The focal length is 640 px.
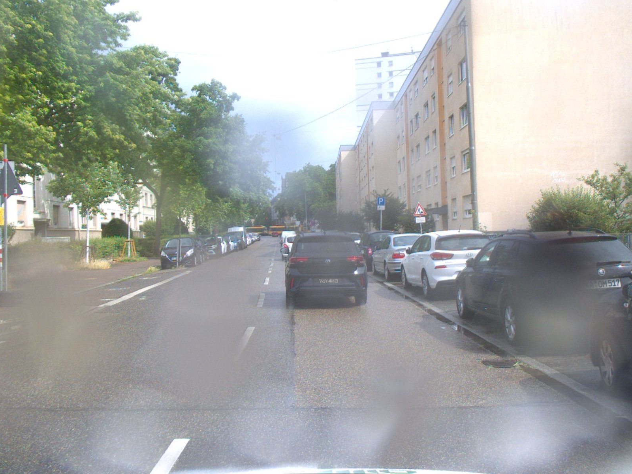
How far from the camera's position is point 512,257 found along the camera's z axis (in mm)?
8454

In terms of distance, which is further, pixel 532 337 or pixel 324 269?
pixel 324 269

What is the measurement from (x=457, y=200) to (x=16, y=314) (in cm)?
3408

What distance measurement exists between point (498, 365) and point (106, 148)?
608 inches

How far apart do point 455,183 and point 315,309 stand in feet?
107

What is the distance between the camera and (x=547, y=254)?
8.00m

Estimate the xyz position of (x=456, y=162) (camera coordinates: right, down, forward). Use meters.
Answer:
(9.54, -4.85, 43.05)

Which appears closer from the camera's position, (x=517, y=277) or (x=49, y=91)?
(x=517, y=277)

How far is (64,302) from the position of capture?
1564 cm

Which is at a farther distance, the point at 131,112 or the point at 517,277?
the point at 131,112

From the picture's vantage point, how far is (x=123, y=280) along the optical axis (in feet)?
80.2

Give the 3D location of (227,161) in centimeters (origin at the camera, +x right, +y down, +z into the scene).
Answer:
(-598, -488, 4344)

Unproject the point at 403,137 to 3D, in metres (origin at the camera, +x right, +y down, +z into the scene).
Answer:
(9.34, -10.12, 67.69)

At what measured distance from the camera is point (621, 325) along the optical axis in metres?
5.69

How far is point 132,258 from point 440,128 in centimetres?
2444

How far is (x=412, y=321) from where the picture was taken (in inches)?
445

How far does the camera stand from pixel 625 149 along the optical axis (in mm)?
37650

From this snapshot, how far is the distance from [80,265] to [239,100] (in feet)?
71.9

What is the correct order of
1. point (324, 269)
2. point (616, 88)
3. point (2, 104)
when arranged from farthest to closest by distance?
point (616, 88) > point (2, 104) > point (324, 269)

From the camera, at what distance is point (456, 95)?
42.4m

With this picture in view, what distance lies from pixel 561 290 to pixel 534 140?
32.1 meters

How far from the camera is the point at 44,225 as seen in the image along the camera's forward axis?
48.0 metres

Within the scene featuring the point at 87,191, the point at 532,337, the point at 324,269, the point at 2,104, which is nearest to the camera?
the point at 532,337
